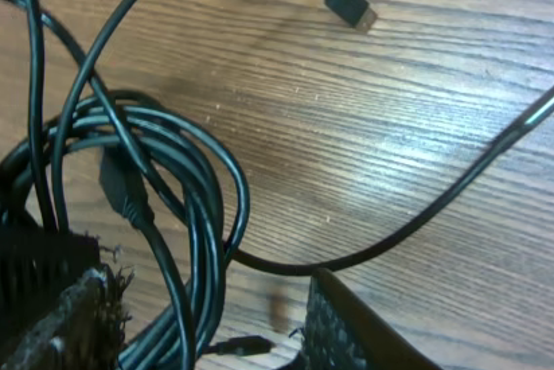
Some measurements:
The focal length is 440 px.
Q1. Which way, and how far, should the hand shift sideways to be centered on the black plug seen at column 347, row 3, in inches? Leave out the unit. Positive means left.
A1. -2.8

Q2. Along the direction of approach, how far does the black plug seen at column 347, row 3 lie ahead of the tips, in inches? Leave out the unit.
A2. 7.3

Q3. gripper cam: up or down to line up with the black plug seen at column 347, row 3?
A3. up

